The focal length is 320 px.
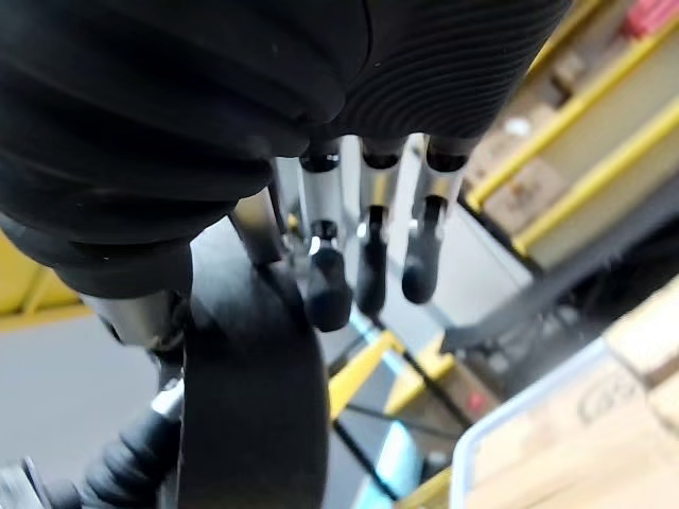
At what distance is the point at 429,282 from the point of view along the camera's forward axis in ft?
0.427

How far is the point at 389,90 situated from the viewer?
0.236 ft

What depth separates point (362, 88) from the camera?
0.070m

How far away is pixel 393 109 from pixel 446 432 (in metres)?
1.633

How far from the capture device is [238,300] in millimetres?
139

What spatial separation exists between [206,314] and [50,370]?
4.365 ft

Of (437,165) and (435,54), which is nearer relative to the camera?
(435,54)

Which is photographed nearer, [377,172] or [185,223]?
[185,223]

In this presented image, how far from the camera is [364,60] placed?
0.200ft

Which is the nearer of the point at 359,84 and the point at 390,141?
the point at 359,84

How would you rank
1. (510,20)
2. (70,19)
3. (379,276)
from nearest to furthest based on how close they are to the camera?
1. (70,19)
2. (510,20)
3. (379,276)

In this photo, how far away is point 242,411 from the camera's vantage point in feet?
0.394

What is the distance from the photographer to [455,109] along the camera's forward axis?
0.081 meters

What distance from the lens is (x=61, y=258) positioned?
0.075 m

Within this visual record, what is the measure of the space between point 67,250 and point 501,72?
0.107m

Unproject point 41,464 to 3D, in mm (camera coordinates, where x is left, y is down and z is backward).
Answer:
(824, 563, -888)

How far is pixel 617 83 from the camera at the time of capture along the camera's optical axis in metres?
1.327

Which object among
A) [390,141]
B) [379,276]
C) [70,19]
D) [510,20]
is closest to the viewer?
[70,19]

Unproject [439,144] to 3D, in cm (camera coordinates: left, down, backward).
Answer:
(-3.4, -3.9, -10.1)

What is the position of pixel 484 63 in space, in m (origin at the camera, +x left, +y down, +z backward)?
(-0.032, -0.043, -0.068)

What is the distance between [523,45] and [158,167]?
0.074 meters

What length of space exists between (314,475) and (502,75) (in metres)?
0.136

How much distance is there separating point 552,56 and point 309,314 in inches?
72.43
